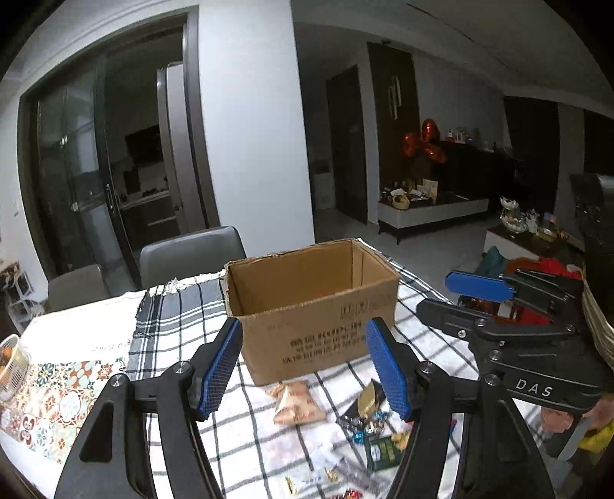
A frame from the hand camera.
Operator: distance from camera to the white pillar?
Robot: 119.2 centimetres
Operator: Camera distance of the point at column 456, row 249?
Robot: 214.1 centimetres
Operator: Which is at less depth: the tan crinkled packet or the point at column 270, row 113?
Robot: the tan crinkled packet
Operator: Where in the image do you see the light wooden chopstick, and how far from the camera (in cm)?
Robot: can't see any light wooden chopstick
Operator: Does the point at column 307, row 444 appear closer to the camera than the point at column 290, row 301 in this picture? (Y/N)
Robot: Y
